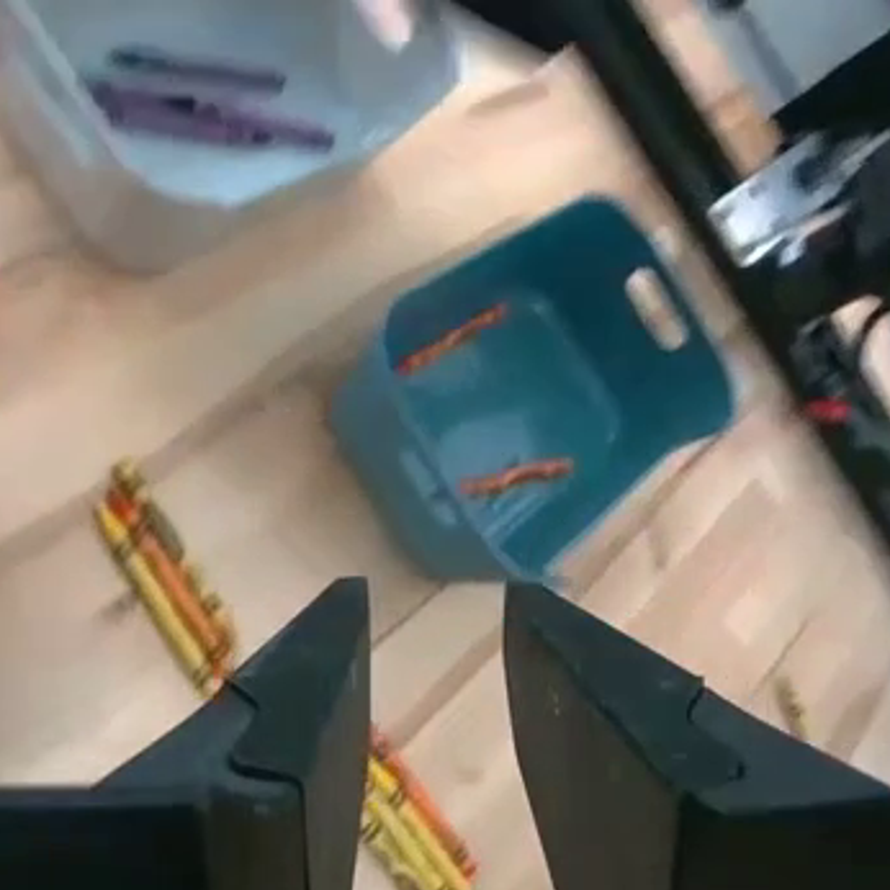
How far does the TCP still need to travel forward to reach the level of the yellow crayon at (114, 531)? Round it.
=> 21 centimeters
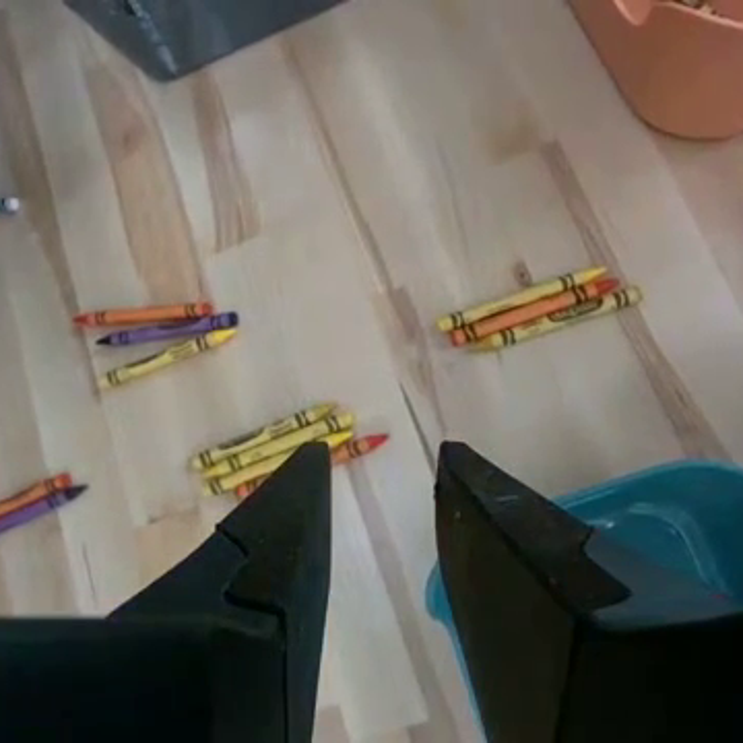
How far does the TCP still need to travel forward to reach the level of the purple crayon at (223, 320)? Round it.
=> 29 centimeters
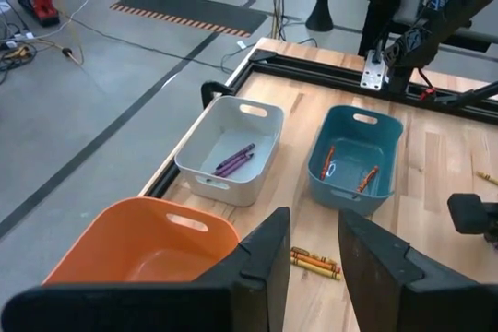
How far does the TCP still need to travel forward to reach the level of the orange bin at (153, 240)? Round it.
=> 27 centimeters
